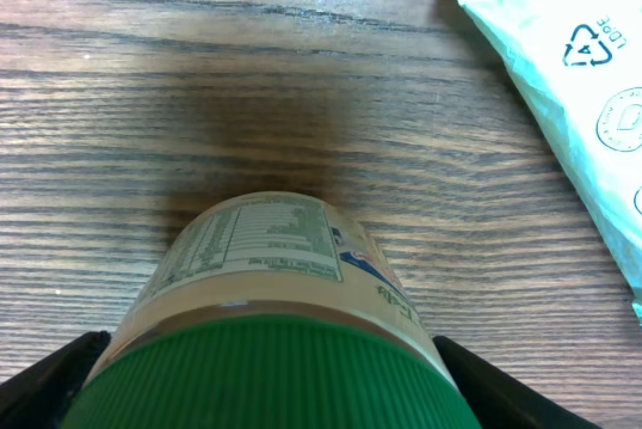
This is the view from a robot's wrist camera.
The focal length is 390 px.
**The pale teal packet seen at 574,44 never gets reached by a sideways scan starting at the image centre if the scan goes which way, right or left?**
left

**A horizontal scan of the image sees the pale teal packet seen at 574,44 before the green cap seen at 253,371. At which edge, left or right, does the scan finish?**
left

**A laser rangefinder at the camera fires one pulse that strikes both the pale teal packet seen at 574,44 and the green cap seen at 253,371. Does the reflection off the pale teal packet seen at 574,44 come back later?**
yes

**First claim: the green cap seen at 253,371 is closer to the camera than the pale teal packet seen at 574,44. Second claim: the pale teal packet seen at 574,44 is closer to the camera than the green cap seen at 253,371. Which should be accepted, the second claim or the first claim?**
the first claim

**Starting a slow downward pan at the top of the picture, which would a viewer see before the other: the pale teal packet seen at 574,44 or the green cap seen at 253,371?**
the pale teal packet

